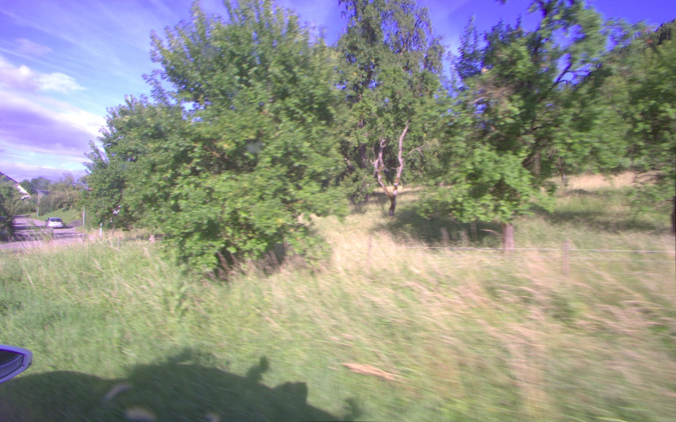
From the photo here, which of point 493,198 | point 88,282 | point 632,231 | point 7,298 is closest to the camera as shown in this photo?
point 7,298

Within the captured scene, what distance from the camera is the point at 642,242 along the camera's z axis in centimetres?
986

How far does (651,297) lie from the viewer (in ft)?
18.3

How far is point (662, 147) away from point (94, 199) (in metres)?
22.5

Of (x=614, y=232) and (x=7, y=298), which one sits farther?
(x=614, y=232)

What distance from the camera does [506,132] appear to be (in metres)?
10.2

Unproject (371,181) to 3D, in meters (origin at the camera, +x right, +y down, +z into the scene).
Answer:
(1.83, -1.87, 18.89)

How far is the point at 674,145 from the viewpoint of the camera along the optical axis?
9704 mm

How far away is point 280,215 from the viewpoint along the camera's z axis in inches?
247

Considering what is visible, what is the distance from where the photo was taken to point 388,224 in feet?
57.0

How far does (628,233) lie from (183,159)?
546 inches

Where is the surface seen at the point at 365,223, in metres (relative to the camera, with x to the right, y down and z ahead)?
(1.41, 0.31, 18.14)

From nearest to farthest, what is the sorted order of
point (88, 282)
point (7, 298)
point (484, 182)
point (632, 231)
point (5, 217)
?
point (7, 298)
point (88, 282)
point (484, 182)
point (632, 231)
point (5, 217)

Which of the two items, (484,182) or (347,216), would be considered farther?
(484,182)

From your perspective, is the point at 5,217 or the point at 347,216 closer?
the point at 347,216

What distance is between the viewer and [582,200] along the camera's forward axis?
60.5 ft

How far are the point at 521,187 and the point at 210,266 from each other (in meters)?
7.74

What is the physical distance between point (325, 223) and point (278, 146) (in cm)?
1412

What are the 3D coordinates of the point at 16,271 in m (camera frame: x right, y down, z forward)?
(-7.82, 1.26, 8.40)

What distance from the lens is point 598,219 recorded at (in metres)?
14.2

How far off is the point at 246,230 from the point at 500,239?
9127 millimetres

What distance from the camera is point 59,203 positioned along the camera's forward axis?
213 feet

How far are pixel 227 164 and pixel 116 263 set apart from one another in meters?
5.18
